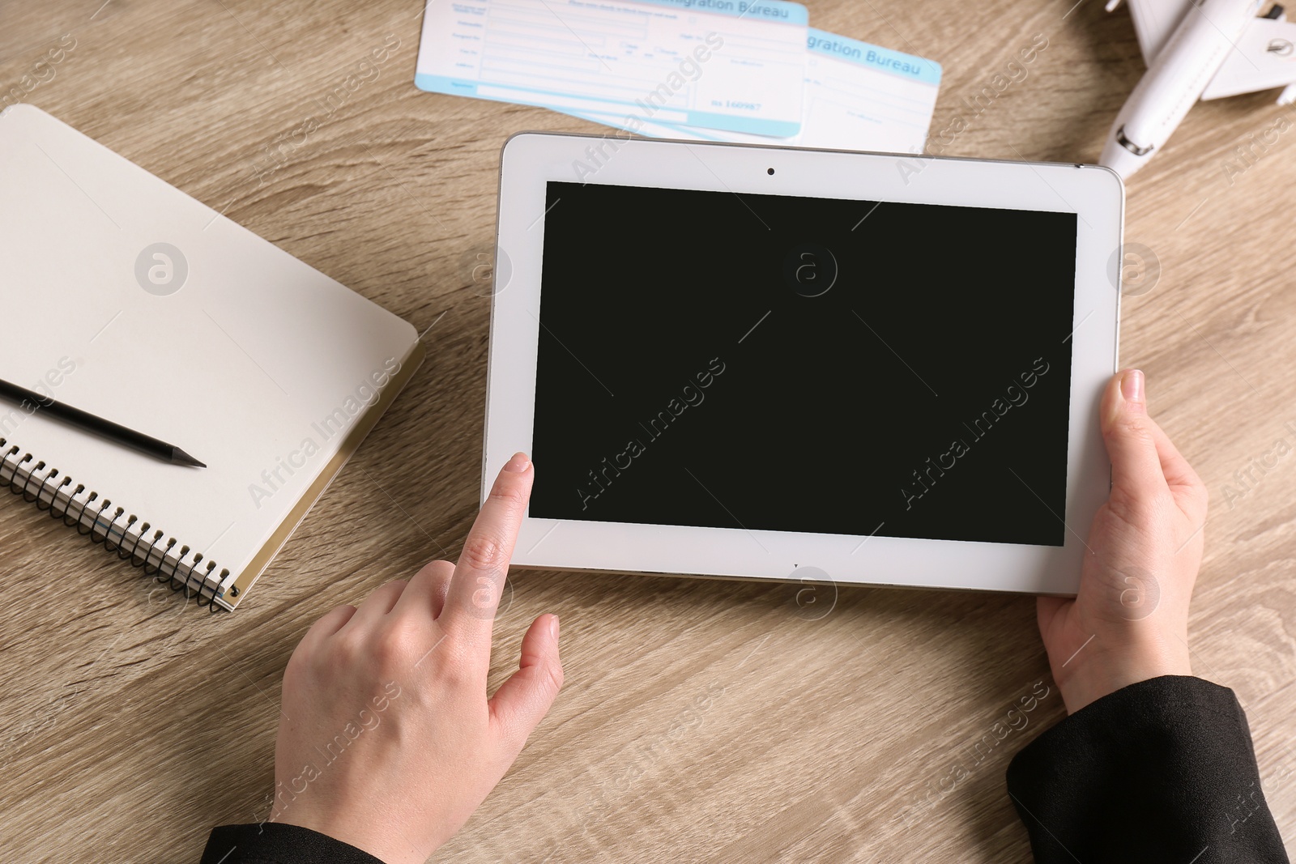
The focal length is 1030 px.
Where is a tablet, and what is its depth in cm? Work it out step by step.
Location: (803, 362)
Edges: (492, 336), (1105, 382)
Size in the image = sqrt((1105 - 492)**2 + (382 - 336)**2) = 615 px
Real size ~ 24.0 cm
Depth = focal length * real size / size in the image = 1030 * 24.0 / 615 = 40.2 cm
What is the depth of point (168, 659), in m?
0.412
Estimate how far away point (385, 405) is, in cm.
43.1
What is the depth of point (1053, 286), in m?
0.405
